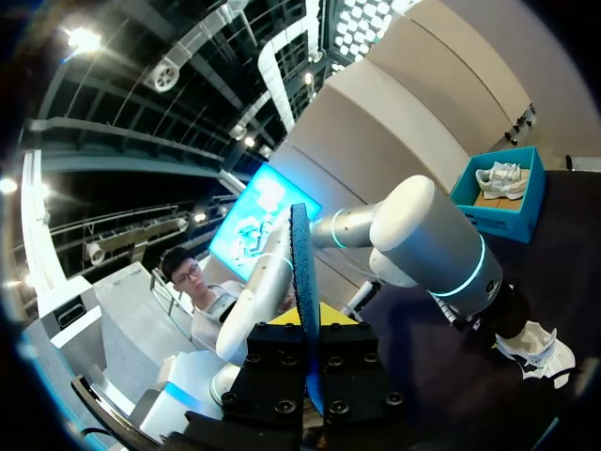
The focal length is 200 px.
For point (161, 233) and point (372, 309), which is farther from the camera?

point (161, 233)

how far away is point (310, 163) from the camera in this shot
Give it in m. No need to be exact. Digits only.

1.9

How far is point (335, 271) from where the picture was taken (m)? No need to be exact. Digits only.

2.2

depth check: point (431, 145) vs point (392, 331), which is farther

point (431, 145)

